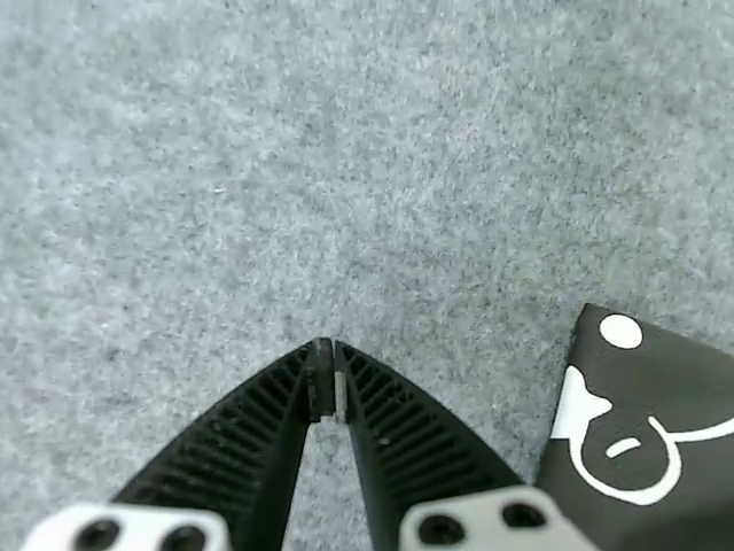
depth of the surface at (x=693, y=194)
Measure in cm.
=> 17.2 centimeters.
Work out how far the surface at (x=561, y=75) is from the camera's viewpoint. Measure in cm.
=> Estimated at 16.6 centimeters.
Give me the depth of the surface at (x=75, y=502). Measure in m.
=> 0.149 meters from the camera.
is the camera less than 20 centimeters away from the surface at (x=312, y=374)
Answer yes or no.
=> Yes
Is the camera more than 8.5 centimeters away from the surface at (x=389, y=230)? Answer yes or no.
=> Yes
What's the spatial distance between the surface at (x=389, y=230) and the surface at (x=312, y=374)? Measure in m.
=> Just about 0.058 meters.
